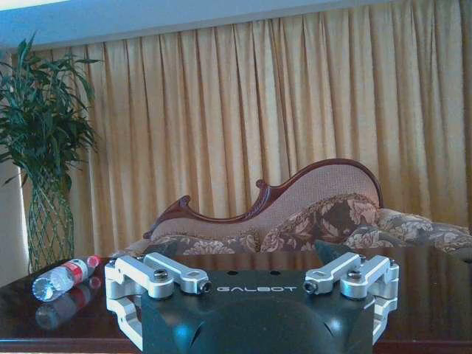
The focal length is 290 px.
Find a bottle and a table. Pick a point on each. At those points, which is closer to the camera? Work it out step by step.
Bottle: pixel (63, 277), depth ≈ 68.5 cm
Table: pixel (428, 296), depth ≈ 55.7 cm
Comparison: 55.7 < 68.5
Answer: table
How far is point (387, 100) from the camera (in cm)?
246.7
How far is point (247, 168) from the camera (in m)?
2.61
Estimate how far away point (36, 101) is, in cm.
199.9
